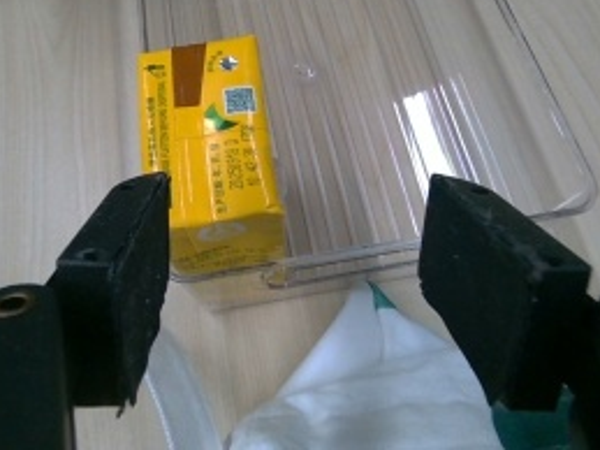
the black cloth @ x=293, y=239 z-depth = No black cloth in this image.
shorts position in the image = Not found.
tray position in the image = x=508, y=82
the carton grasp width = 3.8 cm.
